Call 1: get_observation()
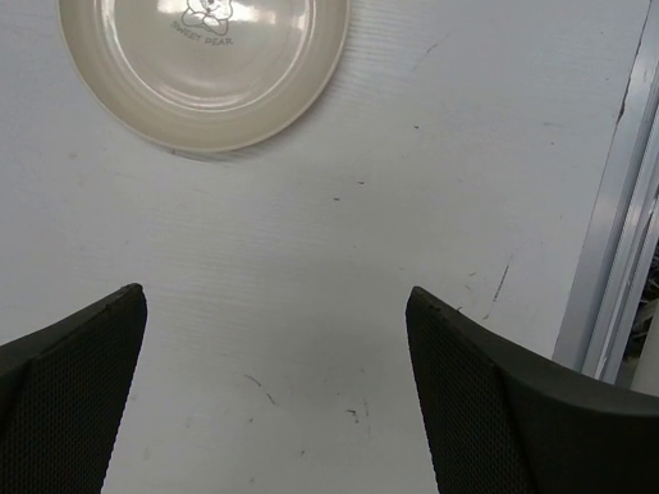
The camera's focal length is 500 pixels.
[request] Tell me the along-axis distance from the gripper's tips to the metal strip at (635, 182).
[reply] Roughly 0.194 m.
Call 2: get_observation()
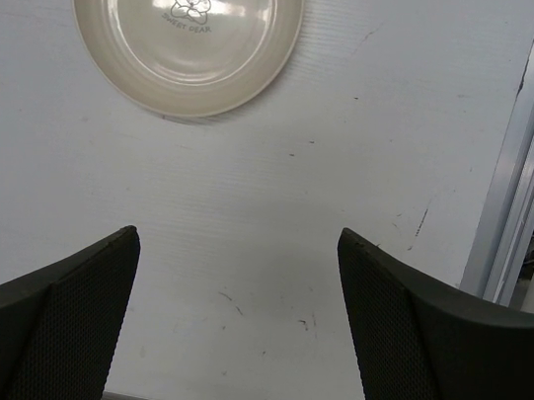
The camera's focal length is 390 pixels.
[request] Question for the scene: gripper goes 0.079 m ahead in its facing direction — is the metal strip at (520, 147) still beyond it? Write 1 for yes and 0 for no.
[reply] 1
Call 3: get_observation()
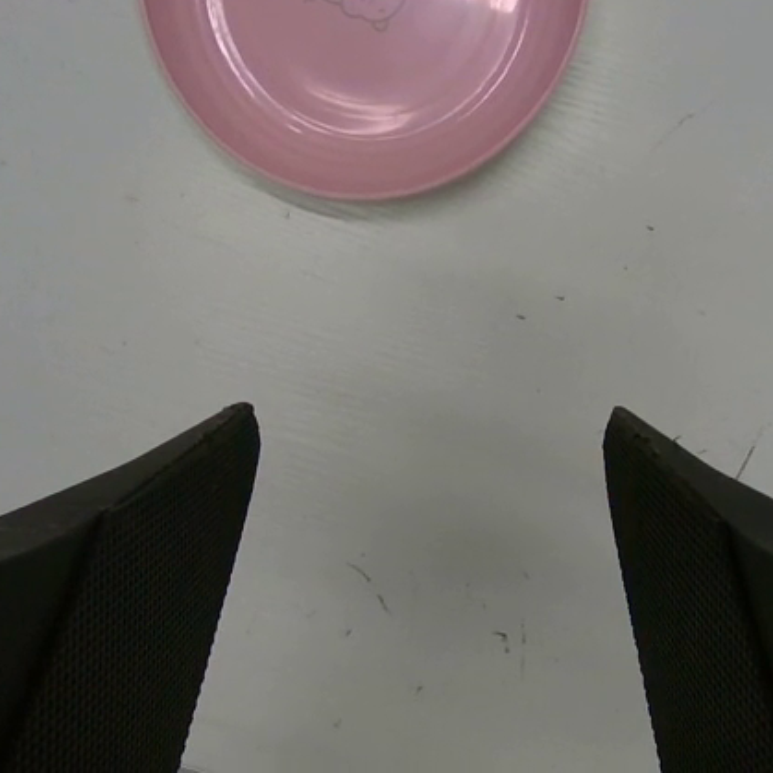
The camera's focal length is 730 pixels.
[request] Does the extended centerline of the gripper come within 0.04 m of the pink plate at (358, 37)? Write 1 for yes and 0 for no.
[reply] 0
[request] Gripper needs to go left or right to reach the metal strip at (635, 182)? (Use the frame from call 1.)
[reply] Going by the photo, right.
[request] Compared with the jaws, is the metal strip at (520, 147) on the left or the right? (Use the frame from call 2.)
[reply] Right, that's it.
